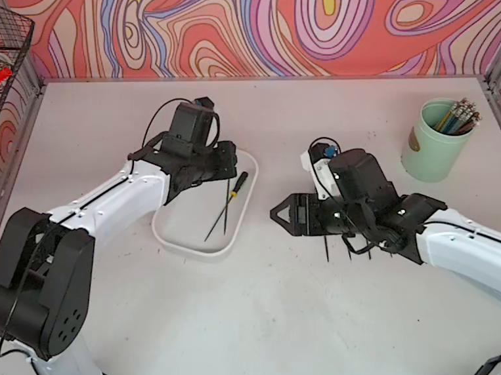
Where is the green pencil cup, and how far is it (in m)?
(430, 153), 0.989 m
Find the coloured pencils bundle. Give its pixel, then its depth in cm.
(461, 117), 91.7 cm
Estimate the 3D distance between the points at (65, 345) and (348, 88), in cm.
91.3
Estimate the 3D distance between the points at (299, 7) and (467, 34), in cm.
42.4
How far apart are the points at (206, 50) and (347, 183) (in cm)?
64.1
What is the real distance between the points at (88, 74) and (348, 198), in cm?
83.6
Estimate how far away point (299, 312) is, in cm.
86.3
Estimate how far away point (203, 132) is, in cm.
74.5
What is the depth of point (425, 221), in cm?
60.0
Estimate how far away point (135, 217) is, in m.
0.60
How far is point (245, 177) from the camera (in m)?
1.03
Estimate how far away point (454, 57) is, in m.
1.24
